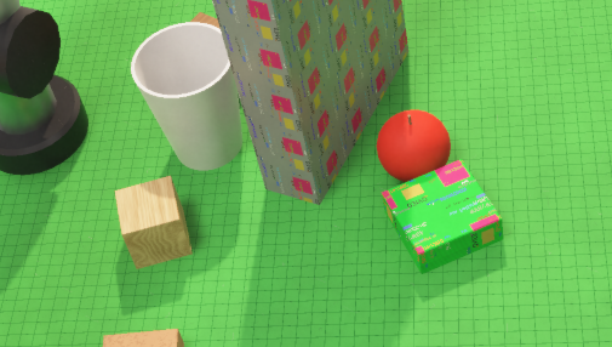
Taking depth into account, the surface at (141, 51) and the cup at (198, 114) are 7.7 centimetres apart.
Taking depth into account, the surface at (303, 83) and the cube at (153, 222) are 17.1 centimetres apart.
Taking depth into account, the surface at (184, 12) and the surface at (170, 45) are 17.0 centimetres apart.
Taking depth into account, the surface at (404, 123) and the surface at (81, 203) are 29.6 centimetres apart.
